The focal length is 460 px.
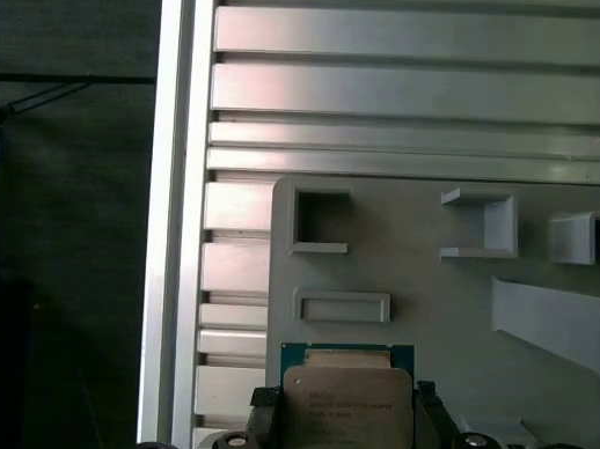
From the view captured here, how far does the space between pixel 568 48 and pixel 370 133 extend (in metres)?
0.144

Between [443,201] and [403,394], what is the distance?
0.531ft

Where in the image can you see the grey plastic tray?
(437, 291)

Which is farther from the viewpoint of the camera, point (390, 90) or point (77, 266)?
point (77, 266)

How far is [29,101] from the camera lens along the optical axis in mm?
1124

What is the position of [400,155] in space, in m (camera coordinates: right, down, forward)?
(0.066, -0.045, 0.299)

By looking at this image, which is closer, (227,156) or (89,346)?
(227,156)

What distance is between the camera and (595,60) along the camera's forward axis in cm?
29.4

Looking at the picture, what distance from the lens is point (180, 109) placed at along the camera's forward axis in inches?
12.29

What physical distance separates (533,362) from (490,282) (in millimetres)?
57

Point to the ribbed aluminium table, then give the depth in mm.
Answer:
(437, 71), 301 mm

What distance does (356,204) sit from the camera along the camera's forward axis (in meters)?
0.292

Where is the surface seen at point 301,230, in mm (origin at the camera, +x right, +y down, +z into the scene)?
(1, 4, 279)

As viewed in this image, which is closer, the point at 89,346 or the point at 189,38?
the point at 189,38

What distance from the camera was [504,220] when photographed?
0.255 meters

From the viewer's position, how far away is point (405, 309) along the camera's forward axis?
28.6 centimetres

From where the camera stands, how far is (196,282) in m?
0.303

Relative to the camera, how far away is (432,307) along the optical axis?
0.937 ft

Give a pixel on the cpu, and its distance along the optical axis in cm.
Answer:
(346, 414), 14.9 cm

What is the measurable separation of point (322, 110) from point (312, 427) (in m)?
0.210
